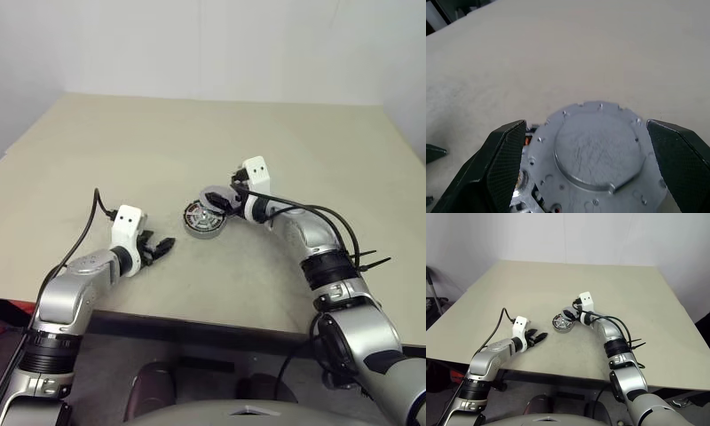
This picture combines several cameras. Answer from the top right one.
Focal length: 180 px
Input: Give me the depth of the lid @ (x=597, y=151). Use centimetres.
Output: 10.7 cm
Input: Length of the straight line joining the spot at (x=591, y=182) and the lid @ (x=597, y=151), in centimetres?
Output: 1.9 cm
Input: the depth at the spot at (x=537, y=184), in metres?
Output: 0.105 m
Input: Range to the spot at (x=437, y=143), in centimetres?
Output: 19.9 cm
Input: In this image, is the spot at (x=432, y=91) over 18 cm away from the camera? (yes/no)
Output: yes
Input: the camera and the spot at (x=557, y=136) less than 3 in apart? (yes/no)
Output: no
